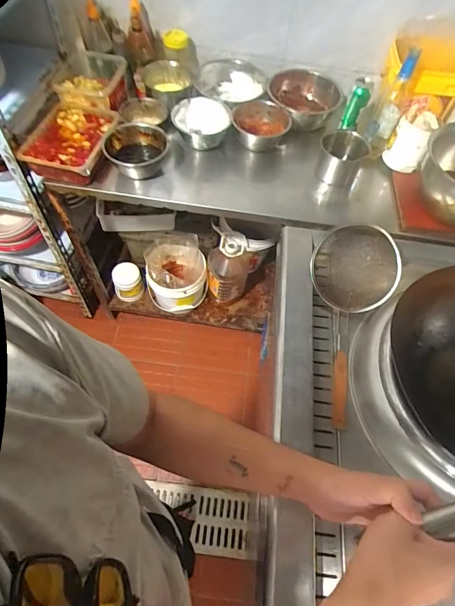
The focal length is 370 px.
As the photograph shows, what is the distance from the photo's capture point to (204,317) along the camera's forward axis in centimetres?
160.5

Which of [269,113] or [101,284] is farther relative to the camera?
[101,284]

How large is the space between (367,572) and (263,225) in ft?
4.00

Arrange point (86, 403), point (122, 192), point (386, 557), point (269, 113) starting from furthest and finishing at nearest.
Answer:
point (269, 113), point (122, 192), point (386, 557), point (86, 403)

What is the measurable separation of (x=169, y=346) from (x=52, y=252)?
2.167 feet

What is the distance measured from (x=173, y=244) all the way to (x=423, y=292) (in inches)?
39.24

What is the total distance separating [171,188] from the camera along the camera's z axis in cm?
102.1

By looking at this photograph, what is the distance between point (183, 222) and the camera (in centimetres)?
158.0

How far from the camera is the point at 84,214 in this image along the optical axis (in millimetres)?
1504

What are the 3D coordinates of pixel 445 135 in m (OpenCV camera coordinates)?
(0.561, -0.432, 0.940)

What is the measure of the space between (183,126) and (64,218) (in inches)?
17.98

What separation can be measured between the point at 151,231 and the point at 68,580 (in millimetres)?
1376

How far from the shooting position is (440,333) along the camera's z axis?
81.3cm

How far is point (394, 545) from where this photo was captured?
343 millimetres

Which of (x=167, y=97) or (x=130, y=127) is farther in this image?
(x=167, y=97)

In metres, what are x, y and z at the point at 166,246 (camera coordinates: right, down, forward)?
(-0.255, -0.239, 1.535)

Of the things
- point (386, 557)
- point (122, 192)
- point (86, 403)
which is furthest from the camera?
point (122, 192)

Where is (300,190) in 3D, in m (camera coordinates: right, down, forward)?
(0.214, -0.331, 1.070)

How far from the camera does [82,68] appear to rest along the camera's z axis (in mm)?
1215

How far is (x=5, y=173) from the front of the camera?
3.667ft

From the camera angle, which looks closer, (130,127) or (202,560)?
(130,127)

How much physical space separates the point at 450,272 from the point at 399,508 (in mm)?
584

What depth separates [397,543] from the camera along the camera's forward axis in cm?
34.3
